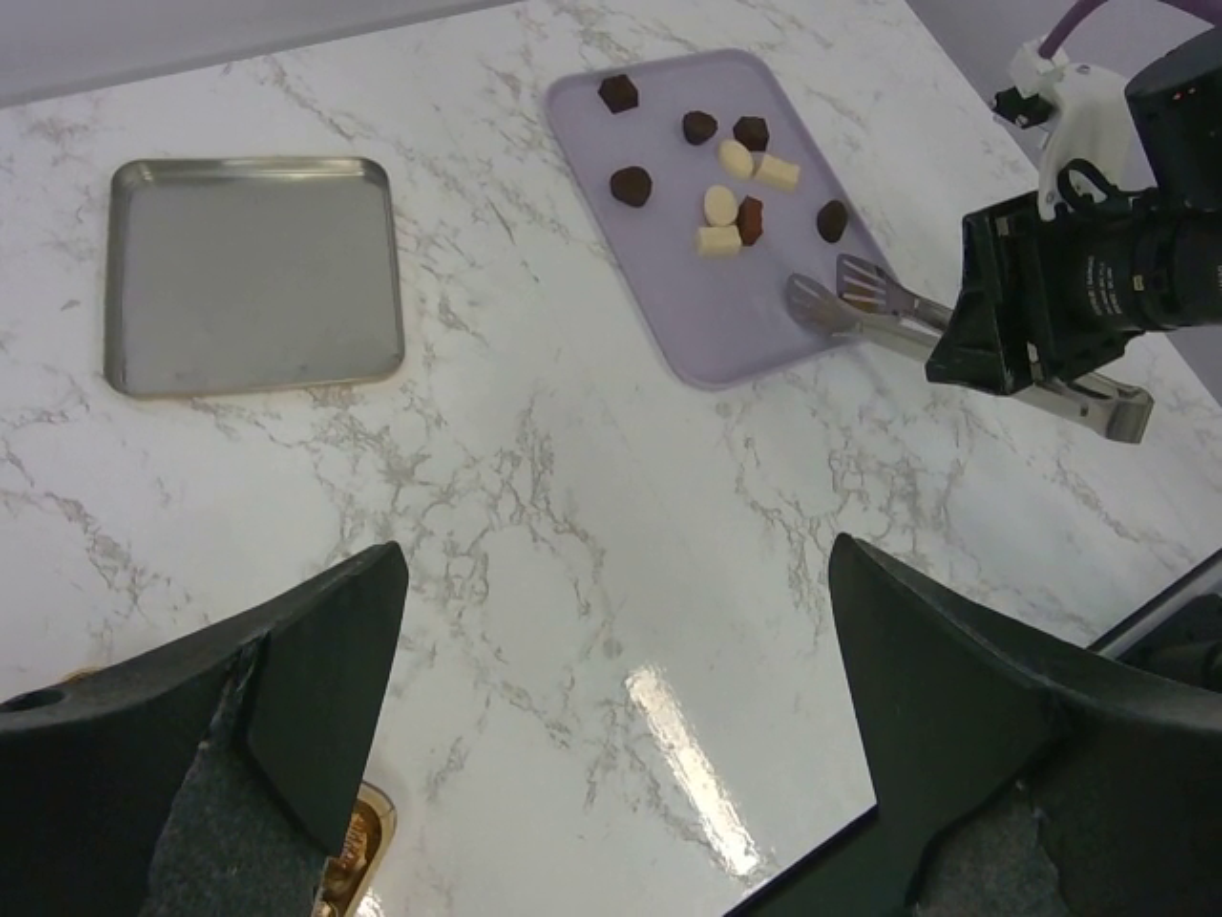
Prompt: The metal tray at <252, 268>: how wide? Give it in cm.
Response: About 18.8 cm.

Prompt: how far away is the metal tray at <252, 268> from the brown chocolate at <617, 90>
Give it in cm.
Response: It's about 33.0 cm.

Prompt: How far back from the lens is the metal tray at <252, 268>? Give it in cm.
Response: 52.1 cm, roughly.

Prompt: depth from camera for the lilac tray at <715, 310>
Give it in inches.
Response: Somewhere near 23.0 in.

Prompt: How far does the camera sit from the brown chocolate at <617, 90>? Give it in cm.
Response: Depth: 63.0 cm.

